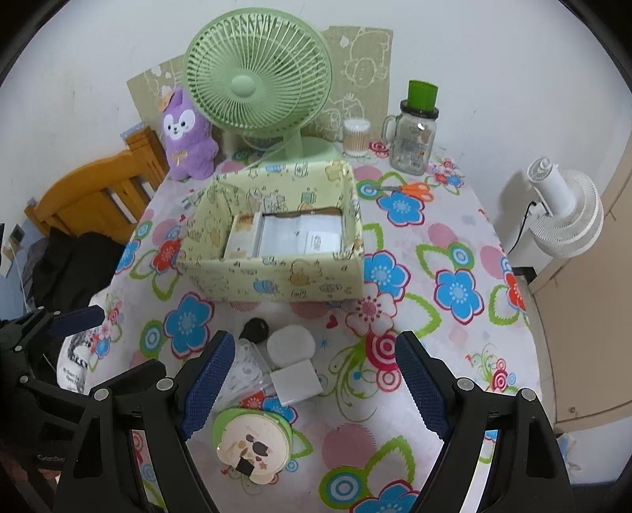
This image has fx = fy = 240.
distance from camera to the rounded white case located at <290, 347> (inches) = 10.0
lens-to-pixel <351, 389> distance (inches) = 9.5
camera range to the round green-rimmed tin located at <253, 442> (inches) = 7.8
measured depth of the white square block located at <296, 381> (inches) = 9.0
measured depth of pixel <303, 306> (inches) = 11.8
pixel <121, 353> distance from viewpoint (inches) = 10.7
